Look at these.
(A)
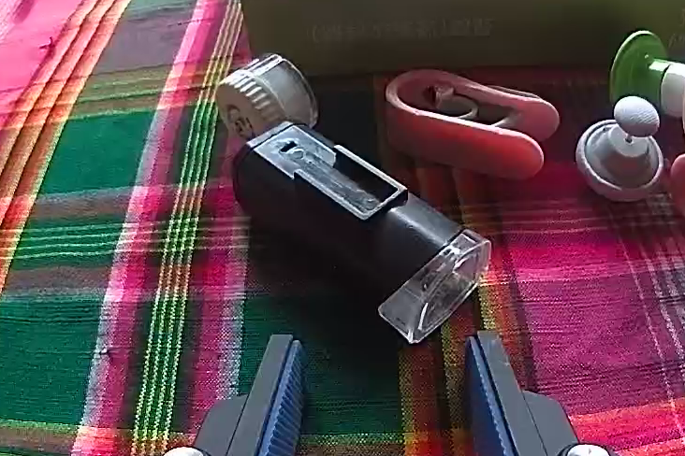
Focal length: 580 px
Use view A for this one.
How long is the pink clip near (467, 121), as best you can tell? Looks like 1.8 in.
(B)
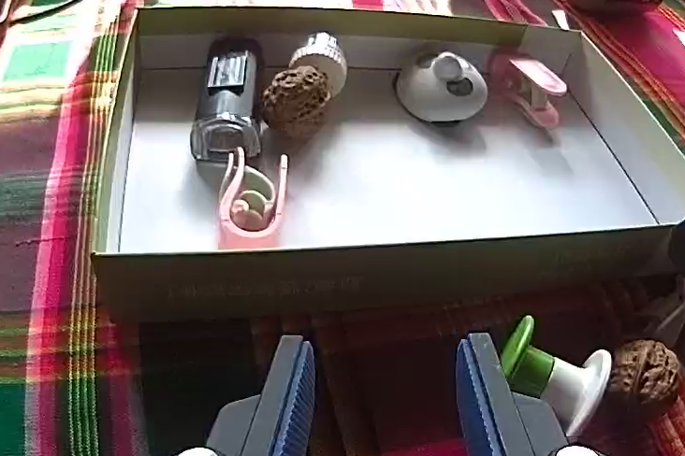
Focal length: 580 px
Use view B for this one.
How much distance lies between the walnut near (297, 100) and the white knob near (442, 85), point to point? 3.0 in or so.
